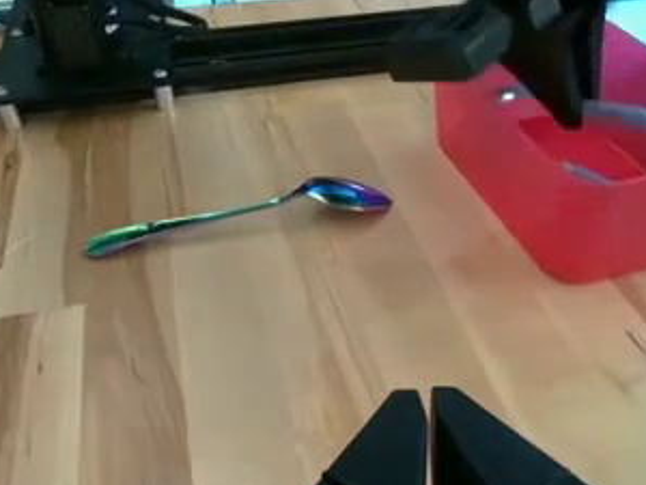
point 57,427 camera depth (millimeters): 295
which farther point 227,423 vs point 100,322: point 100,322
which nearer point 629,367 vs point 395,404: point 395,404
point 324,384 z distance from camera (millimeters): 309
